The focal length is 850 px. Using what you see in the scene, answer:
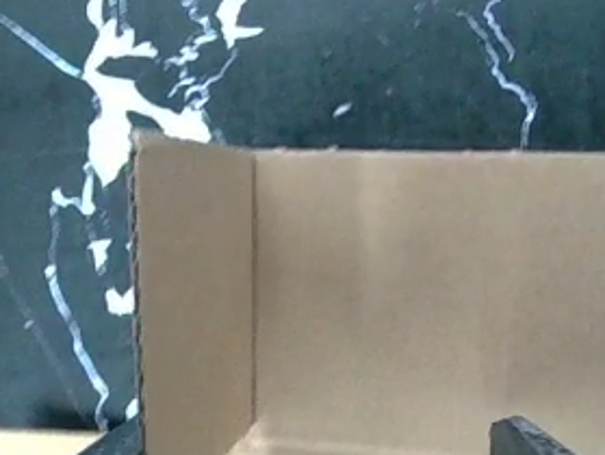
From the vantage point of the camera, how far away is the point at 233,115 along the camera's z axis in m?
0.176

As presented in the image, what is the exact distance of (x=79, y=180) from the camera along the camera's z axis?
0.187 metres

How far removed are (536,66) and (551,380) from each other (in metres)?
0.058

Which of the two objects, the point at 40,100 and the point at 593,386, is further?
the point at 40,100

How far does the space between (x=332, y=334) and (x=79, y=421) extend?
0.204 ft

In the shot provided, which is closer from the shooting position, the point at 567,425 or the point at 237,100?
the point at 567,425

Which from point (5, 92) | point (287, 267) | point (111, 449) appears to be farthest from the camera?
point (5, 92)

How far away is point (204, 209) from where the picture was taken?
14.7 centimetres

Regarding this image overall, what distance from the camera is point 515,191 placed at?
0.157 metres

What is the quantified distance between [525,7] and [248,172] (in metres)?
0.060

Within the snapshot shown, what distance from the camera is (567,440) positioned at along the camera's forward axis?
153 millimetres

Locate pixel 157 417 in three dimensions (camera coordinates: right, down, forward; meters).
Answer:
(-0.022, 0.029, 0.127)

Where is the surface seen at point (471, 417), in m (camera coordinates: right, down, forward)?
(0.033, 0.036, 0.158)

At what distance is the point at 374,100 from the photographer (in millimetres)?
167

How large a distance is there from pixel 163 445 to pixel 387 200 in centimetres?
6.5

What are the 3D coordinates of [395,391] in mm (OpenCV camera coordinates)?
(18, 32, 163)

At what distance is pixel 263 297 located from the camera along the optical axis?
6.79 inches

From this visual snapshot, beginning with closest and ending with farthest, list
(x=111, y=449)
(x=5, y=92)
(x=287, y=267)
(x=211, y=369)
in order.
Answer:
(x=111, y=449)
(x=211, y=369)
(x=287, y=267)
(x=5, y=92)

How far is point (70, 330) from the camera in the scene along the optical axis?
0.614 feet

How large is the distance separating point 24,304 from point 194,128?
0.182 feet

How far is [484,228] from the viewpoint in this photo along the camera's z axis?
15.9 cm

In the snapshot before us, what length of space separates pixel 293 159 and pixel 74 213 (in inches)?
2.02
